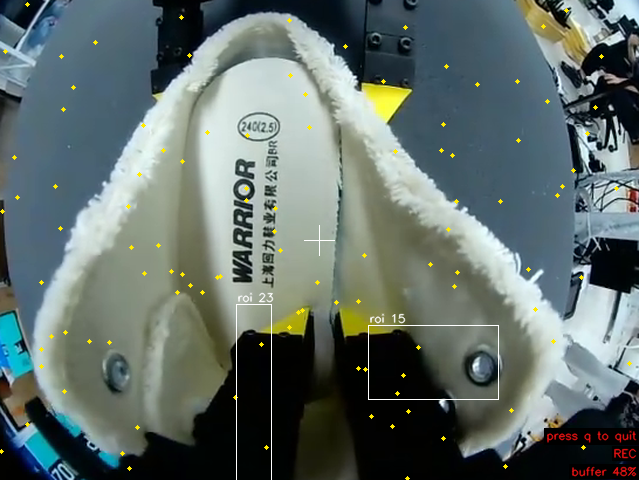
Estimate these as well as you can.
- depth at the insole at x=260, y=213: 95 millimetres
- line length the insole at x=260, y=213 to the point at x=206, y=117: 47 millimetres
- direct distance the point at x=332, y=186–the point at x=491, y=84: 136 millimetres
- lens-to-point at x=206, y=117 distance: 86 millimetres
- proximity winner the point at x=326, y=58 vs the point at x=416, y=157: the point at x=326, y=58
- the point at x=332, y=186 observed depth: 94 millimetres
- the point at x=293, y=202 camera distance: 95 millimetres
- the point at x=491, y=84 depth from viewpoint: 109 millimetres
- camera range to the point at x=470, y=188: 116 millimetres
